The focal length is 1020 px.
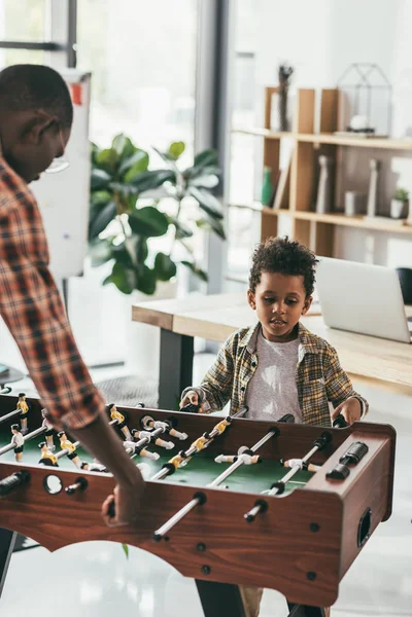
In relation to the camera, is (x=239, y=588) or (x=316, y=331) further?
(x=316, y=331)

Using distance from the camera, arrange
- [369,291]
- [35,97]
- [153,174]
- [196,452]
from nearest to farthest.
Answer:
1. [35,97]
2. [196,452]
3. [369,291]
4. [153,174]

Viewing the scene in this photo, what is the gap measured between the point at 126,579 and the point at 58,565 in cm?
25

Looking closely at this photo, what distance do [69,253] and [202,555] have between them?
343 cm

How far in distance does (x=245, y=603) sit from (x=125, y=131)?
399 cm

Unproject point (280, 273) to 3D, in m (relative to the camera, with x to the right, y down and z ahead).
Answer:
(0.19, -0.09, 2.58)

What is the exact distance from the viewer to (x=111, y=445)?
5.65 feet

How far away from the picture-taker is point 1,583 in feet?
7.88

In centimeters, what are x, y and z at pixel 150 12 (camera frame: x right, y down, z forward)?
(-32, -172, 589)

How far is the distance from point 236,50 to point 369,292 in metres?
3.18

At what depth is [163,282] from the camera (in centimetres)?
555

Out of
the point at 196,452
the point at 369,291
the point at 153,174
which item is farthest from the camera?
the point at 153,174

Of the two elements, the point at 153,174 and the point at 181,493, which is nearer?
the point at 181,493

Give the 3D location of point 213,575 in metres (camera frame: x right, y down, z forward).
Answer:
(0.01, 0.49, 1.85)

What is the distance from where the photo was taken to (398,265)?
525 cm

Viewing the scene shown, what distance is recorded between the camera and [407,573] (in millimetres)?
3283

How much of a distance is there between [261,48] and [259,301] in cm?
352

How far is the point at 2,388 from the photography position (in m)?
2.68

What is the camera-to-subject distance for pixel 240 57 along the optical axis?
19.8 ft

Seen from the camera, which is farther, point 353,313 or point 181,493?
point 353,313

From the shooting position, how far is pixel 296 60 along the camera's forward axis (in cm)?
559

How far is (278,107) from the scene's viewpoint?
5.48 m

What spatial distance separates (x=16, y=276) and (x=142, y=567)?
188cm
